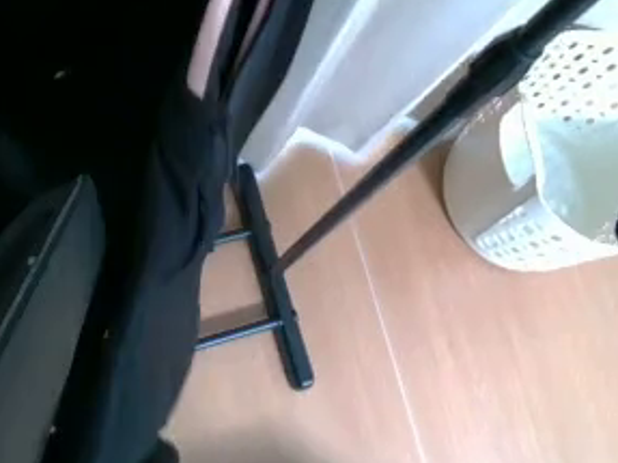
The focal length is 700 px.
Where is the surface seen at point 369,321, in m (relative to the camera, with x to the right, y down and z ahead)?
(0.111, 0.167, 1.296)

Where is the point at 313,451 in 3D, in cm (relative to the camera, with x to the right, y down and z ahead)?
(0.7, 37.4, 119.4)

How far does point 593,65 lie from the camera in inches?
48.68

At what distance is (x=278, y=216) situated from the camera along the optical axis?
1.31m

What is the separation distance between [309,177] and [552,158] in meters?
0.53

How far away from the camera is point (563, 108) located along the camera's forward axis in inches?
53.49

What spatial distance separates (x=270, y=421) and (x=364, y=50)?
2.064ft

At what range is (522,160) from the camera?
1.14m

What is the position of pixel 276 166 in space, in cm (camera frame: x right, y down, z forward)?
(-6.2, -12.3, 133.2)

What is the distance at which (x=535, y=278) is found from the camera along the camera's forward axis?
1.42 meters

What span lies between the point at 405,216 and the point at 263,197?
0.29 m

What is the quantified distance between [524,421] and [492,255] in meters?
0.32

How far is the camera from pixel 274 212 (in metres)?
1.31

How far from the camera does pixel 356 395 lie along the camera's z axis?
4.087 feet

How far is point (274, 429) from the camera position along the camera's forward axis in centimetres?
118.9

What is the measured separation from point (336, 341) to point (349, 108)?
416mm

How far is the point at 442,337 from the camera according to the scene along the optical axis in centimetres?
132.3

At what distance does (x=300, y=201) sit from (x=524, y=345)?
52.0 cm
